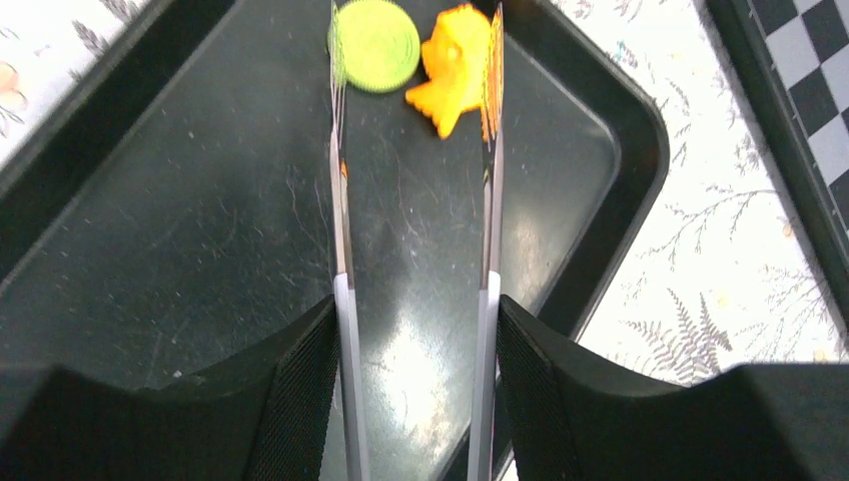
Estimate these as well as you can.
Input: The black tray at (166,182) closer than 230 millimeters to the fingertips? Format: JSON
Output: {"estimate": true}
